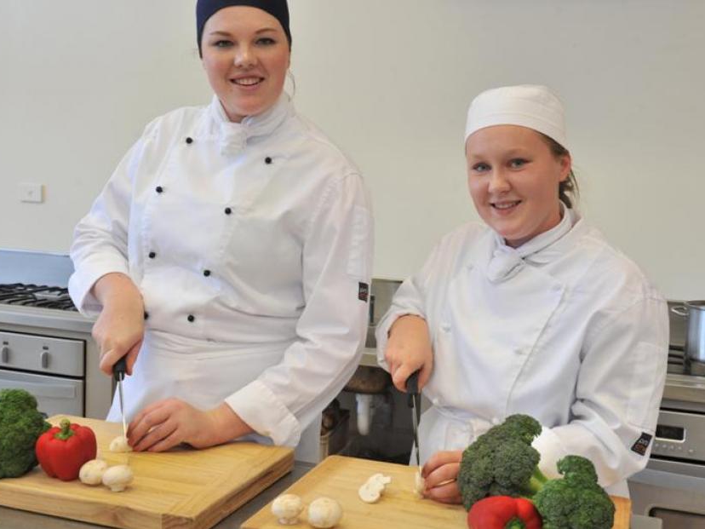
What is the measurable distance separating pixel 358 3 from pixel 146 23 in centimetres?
79

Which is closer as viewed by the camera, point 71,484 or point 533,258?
point 71,484

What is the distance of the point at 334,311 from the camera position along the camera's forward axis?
136 centimetres

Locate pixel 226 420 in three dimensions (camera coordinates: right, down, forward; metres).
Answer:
(-0.19, 0.24, 1.29)

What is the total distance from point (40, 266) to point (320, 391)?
2089 millimetres

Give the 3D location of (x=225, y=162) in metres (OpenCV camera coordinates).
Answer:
(-0.22, -0.18, 1.48)

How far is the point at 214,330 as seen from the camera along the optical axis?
1.43 metres

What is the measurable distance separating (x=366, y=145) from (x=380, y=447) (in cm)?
98

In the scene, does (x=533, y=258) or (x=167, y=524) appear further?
(x=533, y=258)

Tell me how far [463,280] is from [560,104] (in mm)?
323

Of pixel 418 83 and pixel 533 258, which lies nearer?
pixel 533 258

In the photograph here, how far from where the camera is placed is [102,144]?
306 centimetres

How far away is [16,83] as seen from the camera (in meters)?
3.16

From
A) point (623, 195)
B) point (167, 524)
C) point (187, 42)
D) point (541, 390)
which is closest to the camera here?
point (167, 524)

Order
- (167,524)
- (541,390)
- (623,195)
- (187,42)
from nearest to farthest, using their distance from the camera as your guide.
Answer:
1. (167,524)
2. (541,390)
3. (623,195)
4. (187,42)

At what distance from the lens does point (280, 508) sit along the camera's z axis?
1008mm

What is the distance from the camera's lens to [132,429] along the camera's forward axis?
4.02 feet

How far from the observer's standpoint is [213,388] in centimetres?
144

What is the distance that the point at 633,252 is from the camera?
2443 mm

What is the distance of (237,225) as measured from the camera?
1398 millimetres

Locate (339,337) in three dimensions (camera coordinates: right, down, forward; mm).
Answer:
(-21, 119, 1368)

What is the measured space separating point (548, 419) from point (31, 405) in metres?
0.74

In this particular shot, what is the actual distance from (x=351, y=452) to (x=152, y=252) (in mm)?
1341
